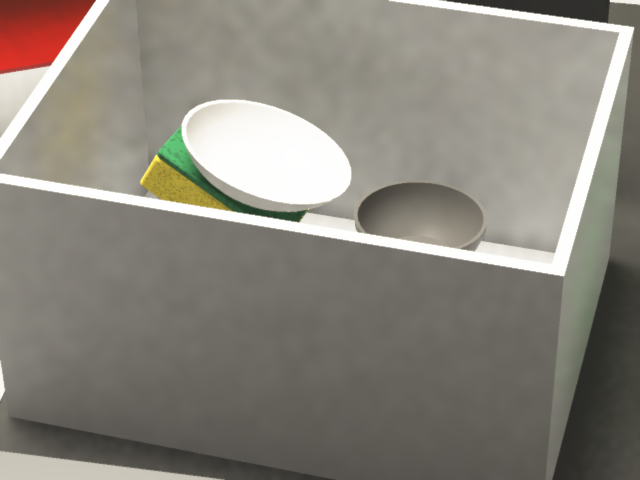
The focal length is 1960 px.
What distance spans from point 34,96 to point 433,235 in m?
0.347

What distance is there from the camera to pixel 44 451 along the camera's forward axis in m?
1.420

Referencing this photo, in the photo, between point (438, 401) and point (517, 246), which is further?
point (517, 246)

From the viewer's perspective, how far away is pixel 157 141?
1.632 meters

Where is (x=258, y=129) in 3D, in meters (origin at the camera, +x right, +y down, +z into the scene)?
(-0.046, -0.082, 1.454)

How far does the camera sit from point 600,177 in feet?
4.519

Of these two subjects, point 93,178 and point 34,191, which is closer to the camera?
point 34,191

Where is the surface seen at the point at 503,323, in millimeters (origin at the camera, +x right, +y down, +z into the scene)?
(119, 54, 1264)

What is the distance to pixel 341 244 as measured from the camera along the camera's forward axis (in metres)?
1.260

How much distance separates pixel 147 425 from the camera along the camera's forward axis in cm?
141.4

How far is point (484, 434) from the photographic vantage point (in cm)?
132.8

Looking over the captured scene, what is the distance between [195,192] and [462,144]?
9.77 inches

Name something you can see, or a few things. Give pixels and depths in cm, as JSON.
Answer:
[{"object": "bowl", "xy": [265, 155], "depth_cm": 144.8}]

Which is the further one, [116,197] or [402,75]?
[402,75]

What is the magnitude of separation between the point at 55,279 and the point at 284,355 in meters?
0.167

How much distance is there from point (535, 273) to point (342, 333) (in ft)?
0.487

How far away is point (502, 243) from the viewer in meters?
1.598

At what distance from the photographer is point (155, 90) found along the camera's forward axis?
1.599m
